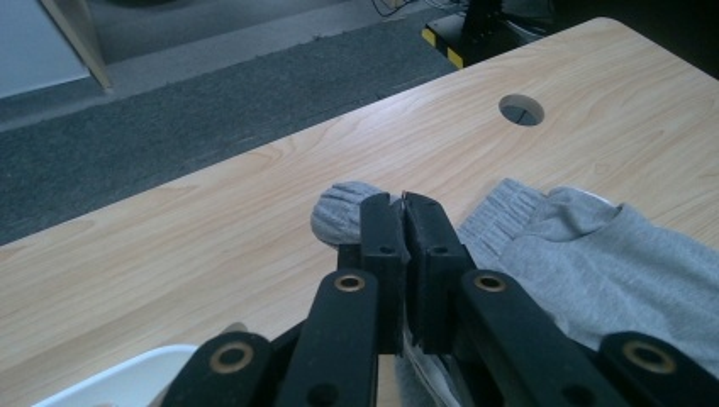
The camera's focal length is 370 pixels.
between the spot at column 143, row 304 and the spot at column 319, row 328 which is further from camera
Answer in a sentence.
The spot at column 143, row 304 sits farther back.
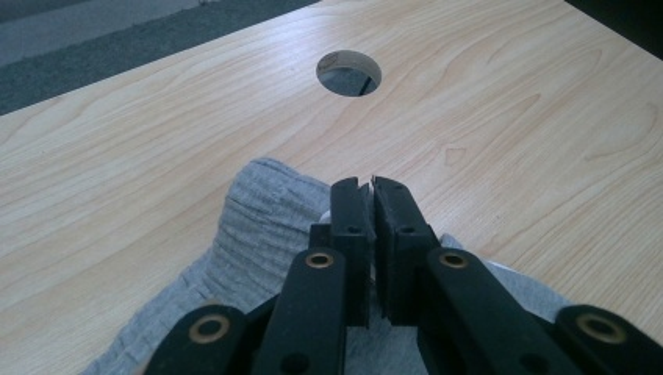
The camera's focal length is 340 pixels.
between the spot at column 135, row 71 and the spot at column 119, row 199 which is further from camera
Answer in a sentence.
The spot at column 135, row 71 sits farther back.
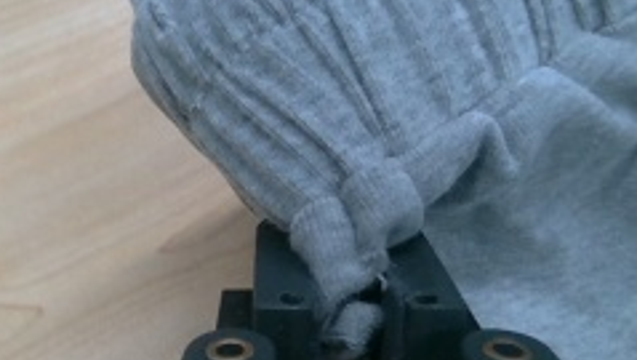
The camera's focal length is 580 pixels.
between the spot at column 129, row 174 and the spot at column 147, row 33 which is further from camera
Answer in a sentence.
The spot at column 129, row 174 sits farther back.
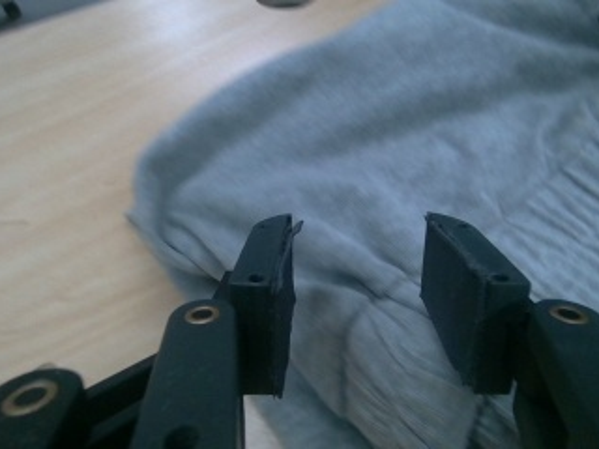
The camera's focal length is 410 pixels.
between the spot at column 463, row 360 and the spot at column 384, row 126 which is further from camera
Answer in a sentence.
The spot at column 384, row 126 sits farther back.
